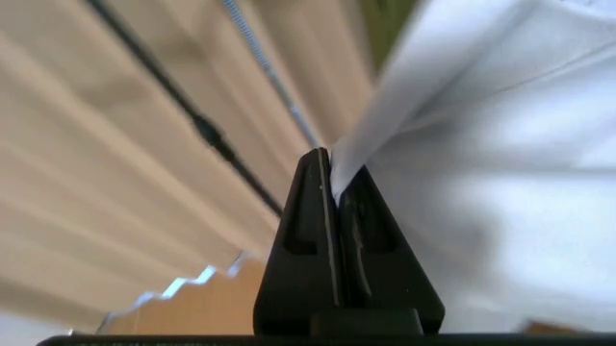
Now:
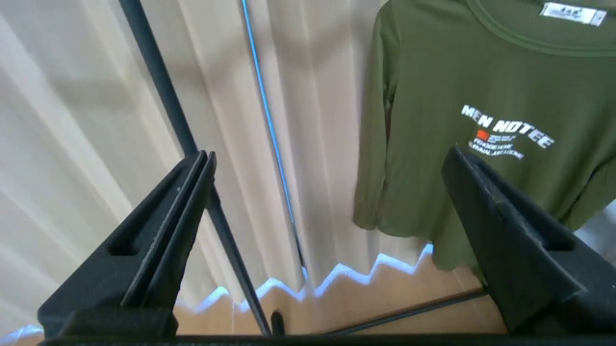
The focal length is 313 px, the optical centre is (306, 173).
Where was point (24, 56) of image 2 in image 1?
[51, 77]
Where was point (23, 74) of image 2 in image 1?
[57, 93]
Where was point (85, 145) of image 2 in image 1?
[125, 139]
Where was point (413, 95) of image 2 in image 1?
out of view
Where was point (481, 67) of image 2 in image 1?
out of view
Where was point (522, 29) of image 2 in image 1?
out of view
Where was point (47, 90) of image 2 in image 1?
[79, 101]
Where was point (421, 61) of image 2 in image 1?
out of view
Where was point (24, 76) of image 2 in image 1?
[58, 94]
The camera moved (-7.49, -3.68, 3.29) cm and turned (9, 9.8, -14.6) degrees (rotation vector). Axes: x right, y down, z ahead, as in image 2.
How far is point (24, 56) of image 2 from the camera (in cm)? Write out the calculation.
Match in image 1: (51, 77)
Lens distortion: small
Corrected for the turn = (51, 77) rotated by (-9, -9.8, 14.6) degrees = (-2, 44)
Disparity in x = -2 - 24 = -26 px
Pixels from centre = -2 - 306 = -308 px
Depth = (focal length * move right - pixels from centre * move ahead) / disparity = (313 * (-7.49) - (-308) * 3.29) / (-26) = (-2344.37 - (-1013.32)) / (-26) = -1331.05 / (-26) = 51.2 cm
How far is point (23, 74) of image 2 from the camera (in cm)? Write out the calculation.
Match in image 1: (57, 93)
Lens distortion: small
Corrected for the turn = (57, 93) rotated by (-9, -9.8, 14.6) degrees = (-2, 61)
Disparity in x = -2 - 23 = -25 px
Pixels from centre = -2 - 306 = -308 px
Depth = (focal length * move right - pixels from centre * move ahead) / disparity = (313 * (-7.49) - (-308) * 3.29) / (-25) = (-2344.37 - (-1013.32)) / (-25) = -1331.05 / (-25) = 53.2 cm
